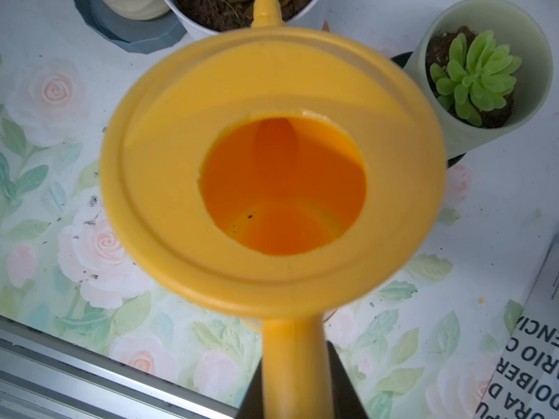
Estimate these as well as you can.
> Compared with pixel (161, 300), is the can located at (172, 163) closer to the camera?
yep
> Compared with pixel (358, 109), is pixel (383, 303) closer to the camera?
nope
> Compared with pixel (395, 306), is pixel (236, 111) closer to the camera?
yep
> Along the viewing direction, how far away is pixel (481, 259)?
It's 25.5 cm away.
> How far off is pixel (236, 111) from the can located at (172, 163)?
Best guess: 2.1 cm.
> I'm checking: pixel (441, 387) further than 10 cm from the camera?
yep
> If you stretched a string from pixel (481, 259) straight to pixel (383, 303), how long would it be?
Straight line: 12.3 cm.
